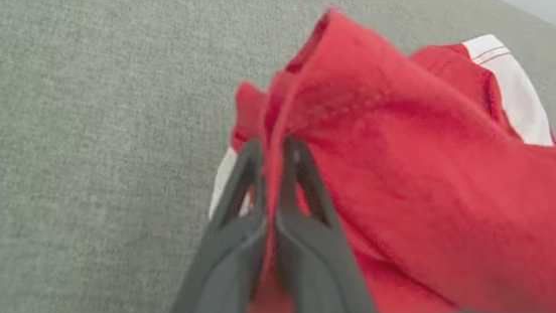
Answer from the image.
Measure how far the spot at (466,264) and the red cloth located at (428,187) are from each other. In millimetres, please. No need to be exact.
25 millimeters
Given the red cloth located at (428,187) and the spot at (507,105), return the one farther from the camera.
the spot at (507,105)
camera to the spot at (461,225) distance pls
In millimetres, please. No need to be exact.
123 millimeters
